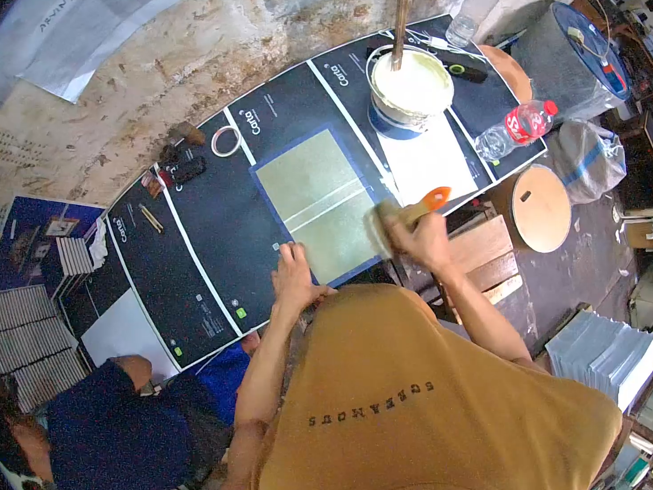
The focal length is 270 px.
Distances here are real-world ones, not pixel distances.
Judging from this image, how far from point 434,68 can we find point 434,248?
446 millimetres

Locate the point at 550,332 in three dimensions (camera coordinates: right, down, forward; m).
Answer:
(1.853, 0.748, 1.616)

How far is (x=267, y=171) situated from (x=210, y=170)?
27.5 centimetres

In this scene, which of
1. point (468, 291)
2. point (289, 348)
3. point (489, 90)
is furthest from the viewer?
point (489, 90)

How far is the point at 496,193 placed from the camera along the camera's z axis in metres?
0.914

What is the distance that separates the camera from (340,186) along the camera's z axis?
0.566m

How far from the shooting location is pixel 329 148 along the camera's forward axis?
57.9cm

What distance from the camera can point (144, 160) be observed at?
0.732 meters

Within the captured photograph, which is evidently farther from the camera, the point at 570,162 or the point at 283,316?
the point at 570,162

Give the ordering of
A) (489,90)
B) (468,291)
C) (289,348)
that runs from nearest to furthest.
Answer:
(468,291), (289,348), (489,90)

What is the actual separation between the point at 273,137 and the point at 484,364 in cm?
72.8

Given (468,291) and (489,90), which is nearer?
(468,291)

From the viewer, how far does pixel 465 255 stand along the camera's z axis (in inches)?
32.85

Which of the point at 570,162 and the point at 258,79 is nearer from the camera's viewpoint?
the point at 258,79

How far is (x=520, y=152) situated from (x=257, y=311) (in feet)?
3.074

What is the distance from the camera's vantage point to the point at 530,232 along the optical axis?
92.0cm

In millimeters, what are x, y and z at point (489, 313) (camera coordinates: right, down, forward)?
(257, 110, 368)

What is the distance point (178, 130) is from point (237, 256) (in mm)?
447

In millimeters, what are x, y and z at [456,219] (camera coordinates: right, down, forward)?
(443, -90, 856)

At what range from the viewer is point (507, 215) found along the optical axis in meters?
0.930

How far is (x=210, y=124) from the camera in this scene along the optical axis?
0.741 metres

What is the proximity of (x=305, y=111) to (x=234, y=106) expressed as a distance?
0.233 meters

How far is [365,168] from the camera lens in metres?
0.698
